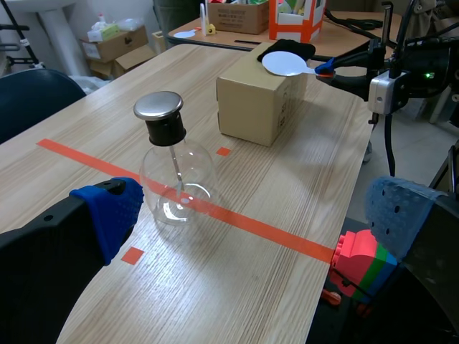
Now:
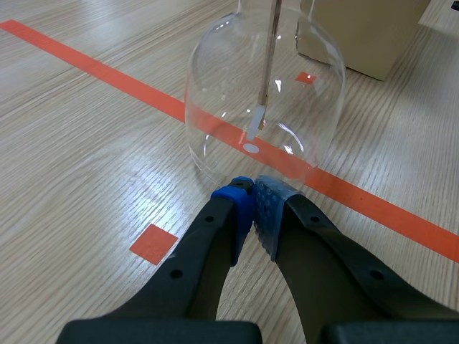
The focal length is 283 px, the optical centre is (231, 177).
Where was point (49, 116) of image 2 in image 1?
hidden
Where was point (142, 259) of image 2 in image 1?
[127, 263]
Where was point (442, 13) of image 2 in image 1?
[321, 90]
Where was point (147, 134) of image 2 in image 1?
hidden
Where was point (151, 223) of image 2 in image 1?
[131, 246]
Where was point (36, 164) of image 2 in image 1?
hidden
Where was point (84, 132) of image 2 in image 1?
hidden
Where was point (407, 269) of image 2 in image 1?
[256, 252]
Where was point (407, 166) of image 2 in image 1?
[270, 198]
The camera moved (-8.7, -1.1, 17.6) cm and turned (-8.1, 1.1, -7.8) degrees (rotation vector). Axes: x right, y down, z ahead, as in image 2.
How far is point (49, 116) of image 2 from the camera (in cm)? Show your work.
Match in image 1: hidden, so can't triangulate
Depth by eye: about 22.6 cm
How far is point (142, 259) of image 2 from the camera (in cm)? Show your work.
Match in image 1: (127, 263)
Lens distortion: small
Without the rotation = (127, 263) rotated by (8.1, -1.1, 7.8) degrees = (116, 207)
Shift in y = 207 - 259 = -52 px
Pixels from centre = 207 - 177 = 30 px
Depth = (focal length * move down - pixels from centre * move ahead) / shift = (283 * (-1.1) - 30 * 17.6) / (-52) = (-311.3 - 528) / (-52) = -839.3 / (-52) = 16.1 cm
